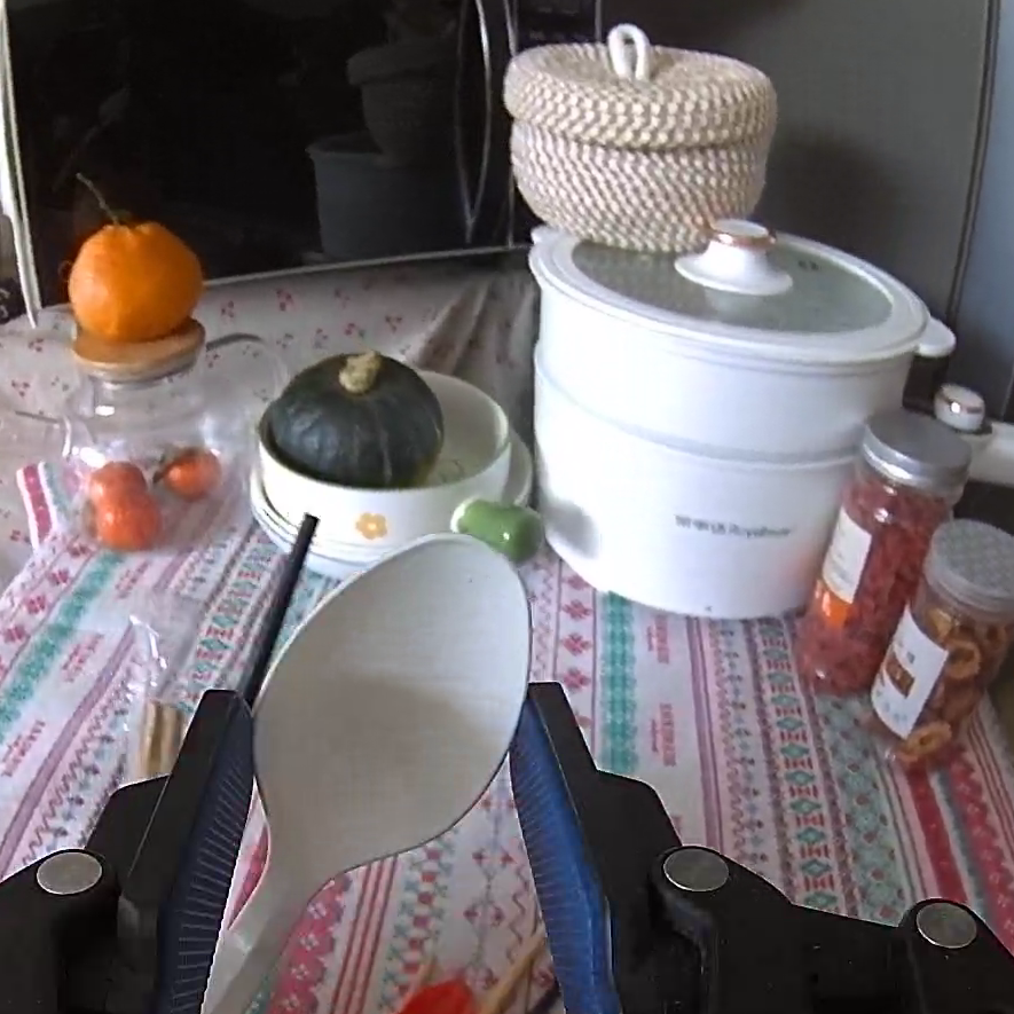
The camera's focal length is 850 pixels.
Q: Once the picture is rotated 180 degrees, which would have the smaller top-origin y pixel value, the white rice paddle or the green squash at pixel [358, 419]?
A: the white rice paddle
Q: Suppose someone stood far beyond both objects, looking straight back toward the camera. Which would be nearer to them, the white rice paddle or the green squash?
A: the green squash
